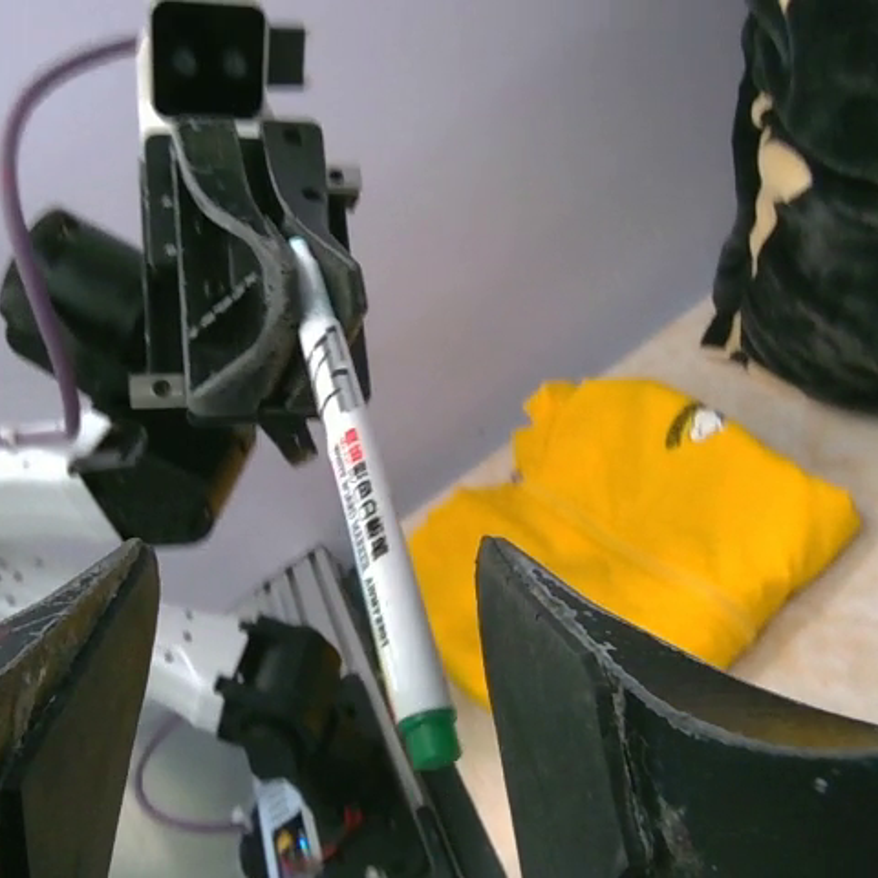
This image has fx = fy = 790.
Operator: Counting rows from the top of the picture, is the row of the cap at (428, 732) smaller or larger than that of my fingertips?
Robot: larger
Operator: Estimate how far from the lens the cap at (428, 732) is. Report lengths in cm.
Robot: 13
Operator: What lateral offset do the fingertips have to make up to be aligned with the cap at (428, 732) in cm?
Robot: right 2
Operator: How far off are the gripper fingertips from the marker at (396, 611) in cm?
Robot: 2
